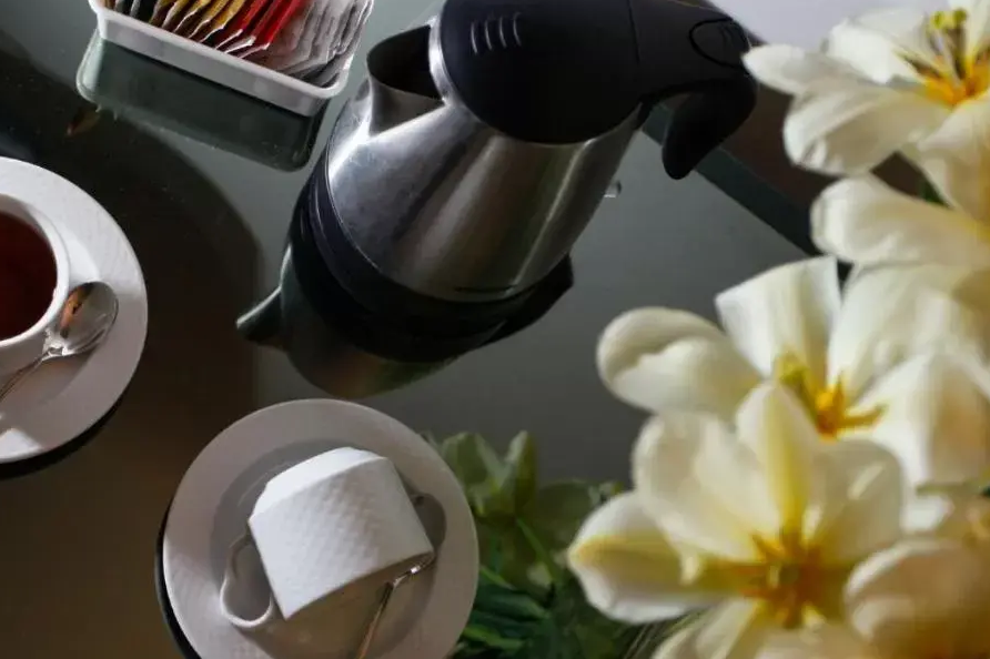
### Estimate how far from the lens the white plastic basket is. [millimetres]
About 846 mm.

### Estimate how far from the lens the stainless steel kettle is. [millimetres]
About 700 mm.

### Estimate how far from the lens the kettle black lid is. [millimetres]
About 684 mm.

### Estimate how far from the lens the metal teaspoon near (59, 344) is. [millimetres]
About 760 mm.

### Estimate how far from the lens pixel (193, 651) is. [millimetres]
About 750 mm.

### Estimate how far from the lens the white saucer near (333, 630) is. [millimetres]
About 745 mm.

